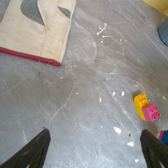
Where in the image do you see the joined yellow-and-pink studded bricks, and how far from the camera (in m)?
[146, 108], 0.225 m

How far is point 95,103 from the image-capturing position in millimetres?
231

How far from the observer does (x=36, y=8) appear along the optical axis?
232 millimetres

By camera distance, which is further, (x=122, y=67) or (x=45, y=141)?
(x=122, y=67)

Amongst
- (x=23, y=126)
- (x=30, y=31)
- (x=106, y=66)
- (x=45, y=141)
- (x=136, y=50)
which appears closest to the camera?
(x=45, y=141)

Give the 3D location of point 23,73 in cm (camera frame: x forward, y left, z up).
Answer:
(20.7, 12.2, 2.1)

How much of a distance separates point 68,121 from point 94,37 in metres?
0.22

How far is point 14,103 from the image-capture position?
0.19m

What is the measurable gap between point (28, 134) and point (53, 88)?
3.53 inches

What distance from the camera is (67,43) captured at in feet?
0.81

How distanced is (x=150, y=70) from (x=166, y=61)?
10.2 cm

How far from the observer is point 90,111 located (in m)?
0.22

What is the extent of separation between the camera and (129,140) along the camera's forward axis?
23.1 cm

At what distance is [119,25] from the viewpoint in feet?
1.03

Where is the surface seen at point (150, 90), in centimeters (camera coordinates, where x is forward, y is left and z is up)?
(28.5, -21.9, -2.1)

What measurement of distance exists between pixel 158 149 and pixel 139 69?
27.7 cm

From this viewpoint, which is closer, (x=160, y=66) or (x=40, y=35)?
(x=40, y=35)

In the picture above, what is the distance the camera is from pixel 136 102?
248mm
